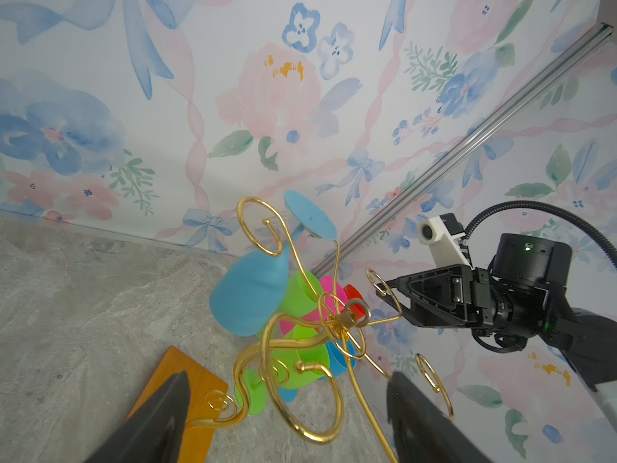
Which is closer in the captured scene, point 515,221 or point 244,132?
point 244,132

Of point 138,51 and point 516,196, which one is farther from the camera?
point 516,196

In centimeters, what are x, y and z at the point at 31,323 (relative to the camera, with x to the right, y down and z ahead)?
(-35.8, 11.1, 30.3)

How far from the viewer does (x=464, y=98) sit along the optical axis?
67.1 cm

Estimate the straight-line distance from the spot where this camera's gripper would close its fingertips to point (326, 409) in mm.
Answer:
607

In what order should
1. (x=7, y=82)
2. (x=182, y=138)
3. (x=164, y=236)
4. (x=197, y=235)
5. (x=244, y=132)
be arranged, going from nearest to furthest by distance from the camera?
(x=7, y=82) → (x=182, y=138) → (x=244, y=132) → (x=164, y=236) → (x=197, y=235)

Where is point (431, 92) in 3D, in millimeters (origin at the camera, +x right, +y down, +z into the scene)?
(271, -290, 612)

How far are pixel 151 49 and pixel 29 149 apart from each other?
0.716ft

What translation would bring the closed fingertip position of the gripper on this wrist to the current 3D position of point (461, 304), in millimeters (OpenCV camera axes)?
(183, 26, 222)

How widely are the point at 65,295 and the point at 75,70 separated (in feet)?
0.94

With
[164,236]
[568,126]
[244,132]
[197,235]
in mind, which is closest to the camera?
[244,132]

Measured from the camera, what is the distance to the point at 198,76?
0.38 metres

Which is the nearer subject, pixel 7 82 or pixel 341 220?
pixel 7 82

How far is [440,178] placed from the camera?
829 mm

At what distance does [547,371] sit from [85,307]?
0.91m

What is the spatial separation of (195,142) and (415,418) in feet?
1.56

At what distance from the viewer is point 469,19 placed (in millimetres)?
521

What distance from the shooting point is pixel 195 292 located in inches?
20.54

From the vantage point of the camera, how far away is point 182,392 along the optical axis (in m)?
0.08

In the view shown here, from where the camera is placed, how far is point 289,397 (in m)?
0.53

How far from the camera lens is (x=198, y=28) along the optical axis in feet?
1.11

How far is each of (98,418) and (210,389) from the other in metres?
0.15

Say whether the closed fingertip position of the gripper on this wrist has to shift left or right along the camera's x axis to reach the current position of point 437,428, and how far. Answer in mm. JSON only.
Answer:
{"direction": "right", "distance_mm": 41}

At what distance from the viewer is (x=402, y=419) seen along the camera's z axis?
0.08 metres

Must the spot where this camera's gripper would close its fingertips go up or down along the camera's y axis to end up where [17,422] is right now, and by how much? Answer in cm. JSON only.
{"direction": "down", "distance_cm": 13.8}

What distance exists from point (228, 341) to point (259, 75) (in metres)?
0.46

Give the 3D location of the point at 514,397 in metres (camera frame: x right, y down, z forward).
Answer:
(0.470, 0.356, 0.629)
